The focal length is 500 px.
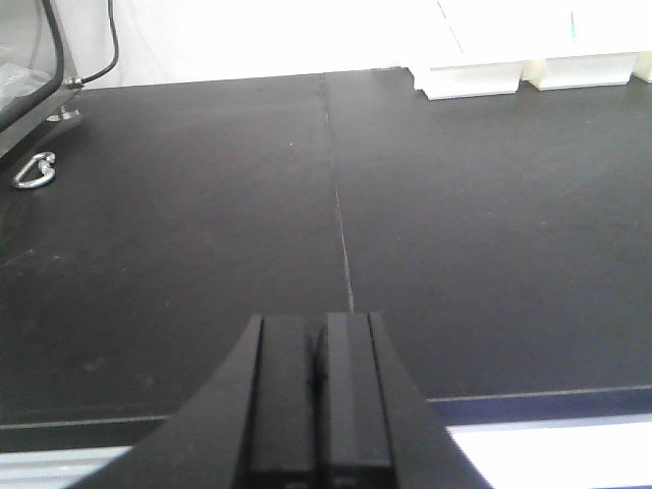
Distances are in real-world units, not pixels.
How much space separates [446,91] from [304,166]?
0.288m

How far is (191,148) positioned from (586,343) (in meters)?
0.502

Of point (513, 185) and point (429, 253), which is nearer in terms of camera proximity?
point (429, 253)

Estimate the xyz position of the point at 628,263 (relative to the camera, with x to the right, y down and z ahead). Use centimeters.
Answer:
(23.4, 3.1, 37.8)

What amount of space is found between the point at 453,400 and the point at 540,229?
0.201m

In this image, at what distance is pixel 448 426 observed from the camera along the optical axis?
0.948 ft

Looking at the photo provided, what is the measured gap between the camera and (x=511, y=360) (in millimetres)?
308

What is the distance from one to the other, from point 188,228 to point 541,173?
354 millimetres

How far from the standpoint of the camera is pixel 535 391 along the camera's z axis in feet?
0.944

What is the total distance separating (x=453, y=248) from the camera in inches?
16.19

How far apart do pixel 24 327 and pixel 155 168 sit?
10.76 inches

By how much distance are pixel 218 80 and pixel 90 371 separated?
0.697 meters

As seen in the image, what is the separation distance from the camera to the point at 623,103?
662mm

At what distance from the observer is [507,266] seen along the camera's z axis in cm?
38.6

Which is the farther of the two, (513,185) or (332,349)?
(513,185)

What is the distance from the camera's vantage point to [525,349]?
314mm

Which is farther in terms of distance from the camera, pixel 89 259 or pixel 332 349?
pixel 89 259

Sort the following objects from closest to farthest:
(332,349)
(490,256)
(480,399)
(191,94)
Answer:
1. (332,349)
2. (480,399)
3. (490,256)
4. (191,94)

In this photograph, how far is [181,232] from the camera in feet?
1.533

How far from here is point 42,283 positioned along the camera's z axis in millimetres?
414

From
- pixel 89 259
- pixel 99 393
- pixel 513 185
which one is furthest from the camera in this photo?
pixel 513 185

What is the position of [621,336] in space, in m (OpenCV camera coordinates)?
(0.193, 0.072, 0.318)

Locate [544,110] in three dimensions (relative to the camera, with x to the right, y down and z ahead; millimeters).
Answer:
(303, -147, 666)
